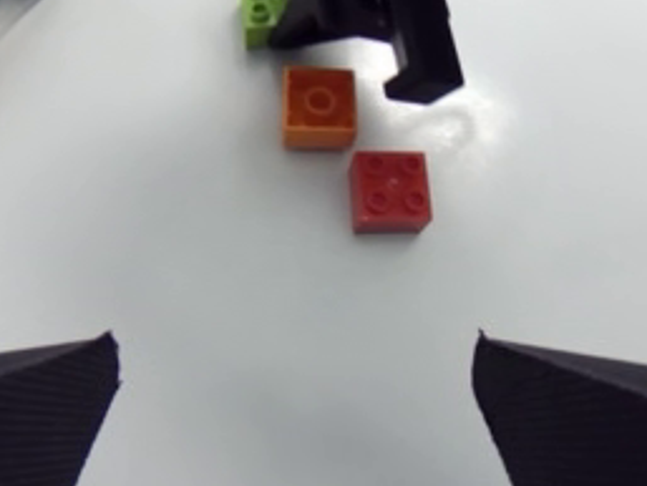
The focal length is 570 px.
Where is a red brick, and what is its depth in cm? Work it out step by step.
Position in the image: (391, 190)
Edge pixels: (390, 152), (390, 232)
Span in pixels = 232 - 152 = 80 px
Actual span ≈ 3.5 cm
Distance = focal length · actual span / span in pixels = 570 · 3.5 / 80 = 24.9 cm
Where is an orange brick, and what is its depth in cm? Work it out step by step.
Position in the image: (318, 107)
Edge pixels: (318, 66), (318, 149)
Span in pixels = 149 - 66 = 83 px
Actual span ≈ 3.8 cm
Distance = focal length · actual span / span in pixels = 570 · 3.8 / 83 = 26.1 cm
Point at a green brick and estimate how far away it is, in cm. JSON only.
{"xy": [263, 6], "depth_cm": 26.6}
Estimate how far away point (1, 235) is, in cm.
24.2
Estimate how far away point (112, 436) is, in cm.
21.7
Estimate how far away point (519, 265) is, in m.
0.251
